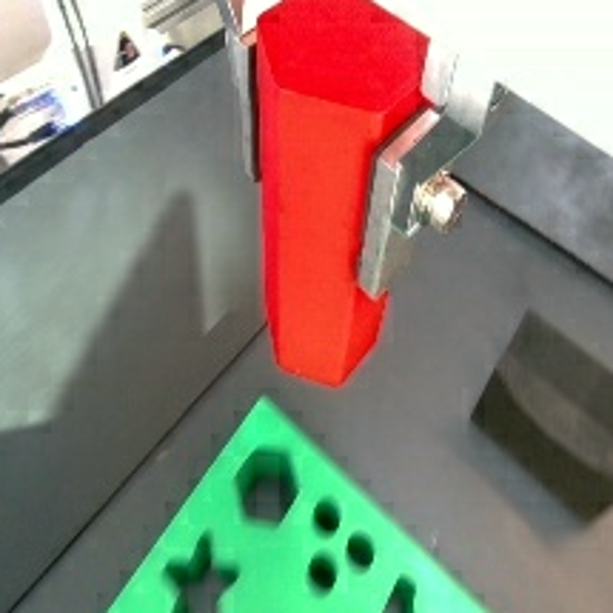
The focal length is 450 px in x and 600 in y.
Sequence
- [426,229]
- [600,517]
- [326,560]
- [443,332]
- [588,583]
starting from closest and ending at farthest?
[326,560]
[588,583]
[600,517]
[443,332]
[426,229]

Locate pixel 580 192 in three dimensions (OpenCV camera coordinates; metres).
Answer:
(0.327, -0.102, 0.537)

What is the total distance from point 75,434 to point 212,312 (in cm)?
15.0

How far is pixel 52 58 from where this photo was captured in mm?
553

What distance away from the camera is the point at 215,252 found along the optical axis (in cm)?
45.4

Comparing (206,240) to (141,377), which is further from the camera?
(206,240)

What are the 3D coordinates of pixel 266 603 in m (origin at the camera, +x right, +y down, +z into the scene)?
(-0.029, 0.162, 0.324)

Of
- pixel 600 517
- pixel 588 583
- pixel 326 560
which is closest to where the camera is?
pixel 326 560

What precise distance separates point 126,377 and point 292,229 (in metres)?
0.32

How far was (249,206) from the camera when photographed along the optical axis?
0.47 m

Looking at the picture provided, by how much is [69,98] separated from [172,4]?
1.267 ft

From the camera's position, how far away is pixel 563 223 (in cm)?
54.6

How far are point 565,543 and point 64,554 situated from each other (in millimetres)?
440

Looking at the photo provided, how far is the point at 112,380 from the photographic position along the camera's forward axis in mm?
399

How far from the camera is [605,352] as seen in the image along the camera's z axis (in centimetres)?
49.0

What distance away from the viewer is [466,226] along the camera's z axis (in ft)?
1.89

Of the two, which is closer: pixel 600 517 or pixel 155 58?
pixel 600 517

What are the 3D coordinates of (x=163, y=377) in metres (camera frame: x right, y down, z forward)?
(-0.137, 0.051, 0.427)

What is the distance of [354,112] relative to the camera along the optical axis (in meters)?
0.11

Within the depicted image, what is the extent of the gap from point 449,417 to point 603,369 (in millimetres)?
151

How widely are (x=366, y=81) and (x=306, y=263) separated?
0.153 ft

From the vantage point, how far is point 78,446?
0.38 m

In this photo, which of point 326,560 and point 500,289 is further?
point 500,289
